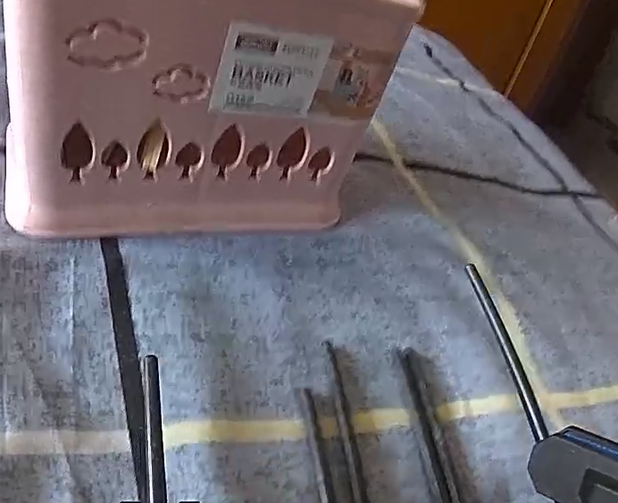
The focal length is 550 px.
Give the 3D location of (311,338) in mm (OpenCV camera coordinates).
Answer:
(1, 31, 198)

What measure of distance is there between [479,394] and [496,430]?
1.6 centimetres

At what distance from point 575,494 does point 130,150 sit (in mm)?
185

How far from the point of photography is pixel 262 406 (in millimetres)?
170

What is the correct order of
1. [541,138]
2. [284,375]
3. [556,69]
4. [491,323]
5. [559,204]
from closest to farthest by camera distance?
[284,375] → [491,323] → [559,204] → [541,138] → [556,69]

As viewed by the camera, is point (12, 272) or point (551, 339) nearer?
point (12, 272)

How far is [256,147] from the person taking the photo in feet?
0.704

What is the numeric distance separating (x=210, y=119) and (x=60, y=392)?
0.358 feet

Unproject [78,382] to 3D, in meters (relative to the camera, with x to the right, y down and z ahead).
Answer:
(-0.070, 0.039, 0.152)

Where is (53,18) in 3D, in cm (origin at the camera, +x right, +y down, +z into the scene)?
(-7.0, -7.5, 14.4)

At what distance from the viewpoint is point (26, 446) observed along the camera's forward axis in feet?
0.428

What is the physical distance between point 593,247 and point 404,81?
0.192m

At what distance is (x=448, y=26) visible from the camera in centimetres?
152.5

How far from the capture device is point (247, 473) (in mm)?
150

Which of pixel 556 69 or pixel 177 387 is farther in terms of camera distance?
pixel 556 69

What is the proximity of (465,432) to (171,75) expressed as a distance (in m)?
0.162

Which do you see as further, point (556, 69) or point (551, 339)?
point (556, 69)

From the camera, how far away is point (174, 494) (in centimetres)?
13.8

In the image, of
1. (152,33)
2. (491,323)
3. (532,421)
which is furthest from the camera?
(491,323)

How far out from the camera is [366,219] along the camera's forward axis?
26.3cm

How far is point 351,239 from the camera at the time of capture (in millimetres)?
247

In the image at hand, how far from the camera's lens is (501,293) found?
0.258 m

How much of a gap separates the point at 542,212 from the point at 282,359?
0.241m
